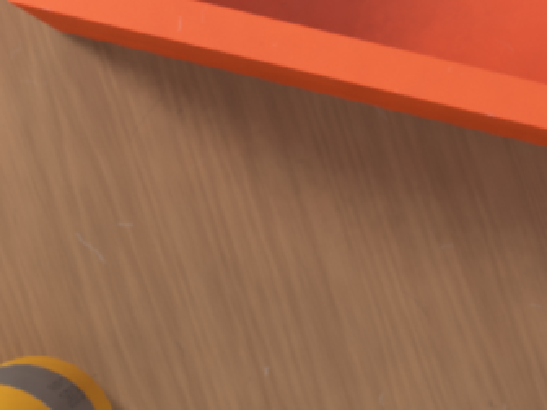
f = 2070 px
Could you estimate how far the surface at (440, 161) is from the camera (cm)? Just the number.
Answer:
78.5
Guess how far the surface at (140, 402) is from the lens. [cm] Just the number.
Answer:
78.9
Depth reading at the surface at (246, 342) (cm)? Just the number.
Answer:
78.8
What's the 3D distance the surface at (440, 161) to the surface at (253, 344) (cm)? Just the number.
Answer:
9.9
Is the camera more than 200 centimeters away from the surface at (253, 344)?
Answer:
no
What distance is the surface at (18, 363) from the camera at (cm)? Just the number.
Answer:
75.5
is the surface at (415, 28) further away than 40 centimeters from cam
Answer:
yes
